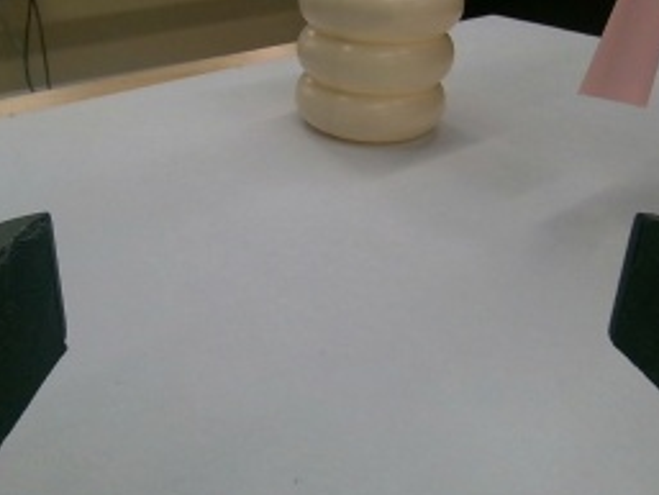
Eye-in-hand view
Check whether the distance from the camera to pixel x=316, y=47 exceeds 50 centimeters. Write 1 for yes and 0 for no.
0

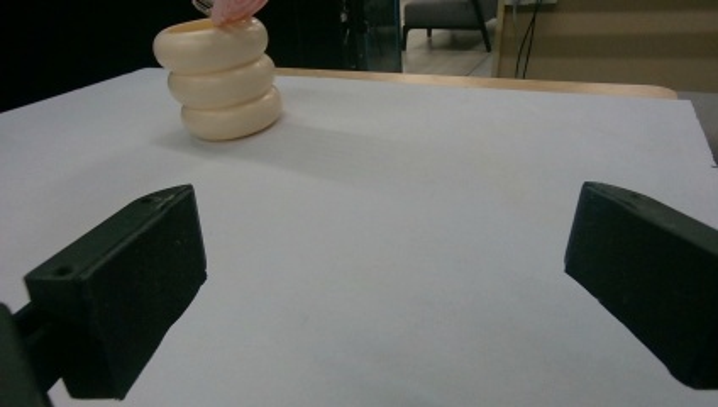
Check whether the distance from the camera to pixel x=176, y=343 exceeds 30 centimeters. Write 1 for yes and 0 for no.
0

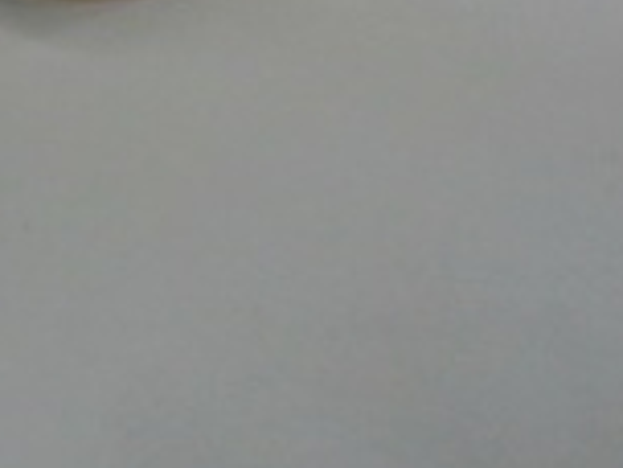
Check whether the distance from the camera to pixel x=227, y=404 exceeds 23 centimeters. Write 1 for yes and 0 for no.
0

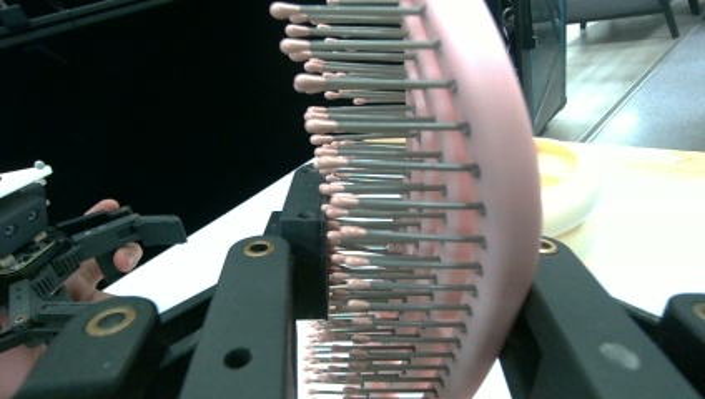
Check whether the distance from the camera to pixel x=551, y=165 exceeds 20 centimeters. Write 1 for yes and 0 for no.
1

